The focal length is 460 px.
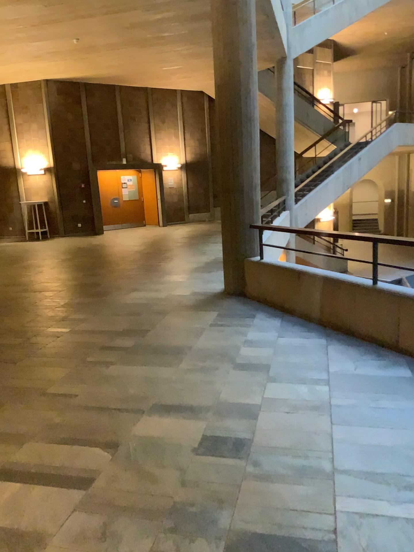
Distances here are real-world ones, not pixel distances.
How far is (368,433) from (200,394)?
1.17 m

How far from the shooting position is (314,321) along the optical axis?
15.7ft

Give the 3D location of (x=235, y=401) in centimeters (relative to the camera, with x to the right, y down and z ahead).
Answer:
(20, 91, 318)

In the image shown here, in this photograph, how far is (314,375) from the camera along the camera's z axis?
3.52 m

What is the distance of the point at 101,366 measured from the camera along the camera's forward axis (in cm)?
389

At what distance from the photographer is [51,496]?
2.29 meters

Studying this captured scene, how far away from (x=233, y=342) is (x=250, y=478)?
2004mm

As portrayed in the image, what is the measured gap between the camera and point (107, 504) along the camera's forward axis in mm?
2207

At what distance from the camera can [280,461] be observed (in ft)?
8.11

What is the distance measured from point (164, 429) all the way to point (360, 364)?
5.66 ft

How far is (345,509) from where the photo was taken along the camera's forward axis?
2084mm

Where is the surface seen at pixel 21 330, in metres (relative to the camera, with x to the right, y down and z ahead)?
(-1.99, 0.65, 4.95)

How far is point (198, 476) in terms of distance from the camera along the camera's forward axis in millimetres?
2387

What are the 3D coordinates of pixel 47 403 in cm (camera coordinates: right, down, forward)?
(-115, 96, 331)

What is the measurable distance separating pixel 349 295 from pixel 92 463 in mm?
2830

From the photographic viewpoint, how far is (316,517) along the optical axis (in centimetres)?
204

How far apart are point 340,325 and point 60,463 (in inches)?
115
